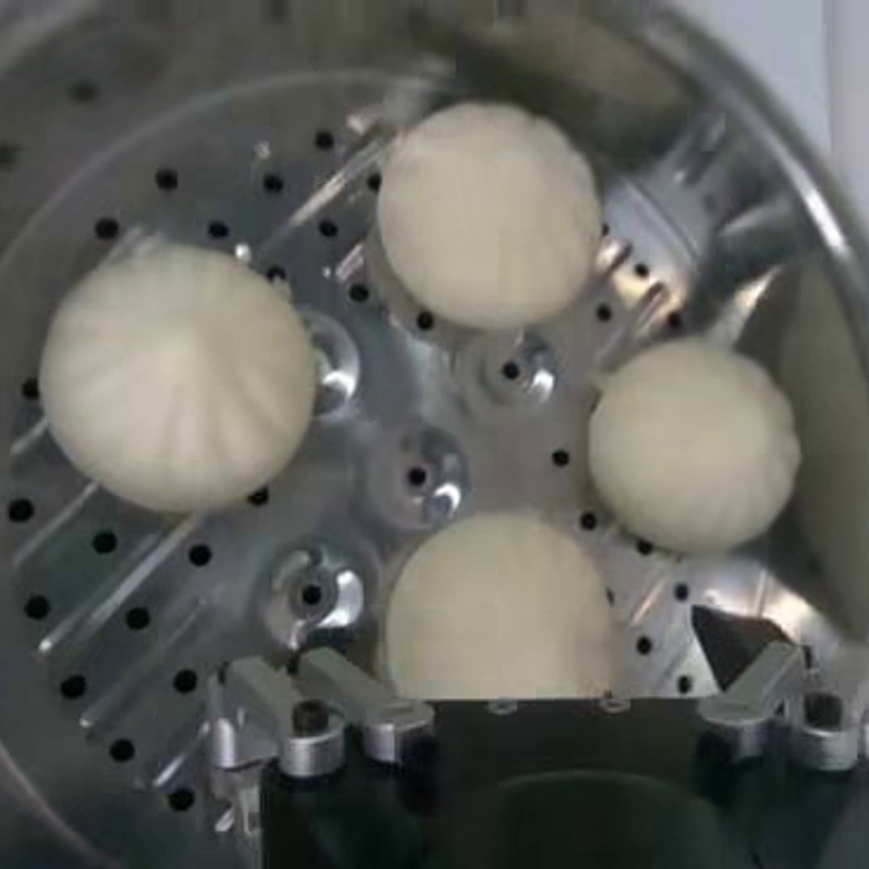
Prompt: How wide does the hand have to open to take the others?
Response: 7.3 cm

Prompt: What is the distance between the camera and the others?
Response: 20.1 cm

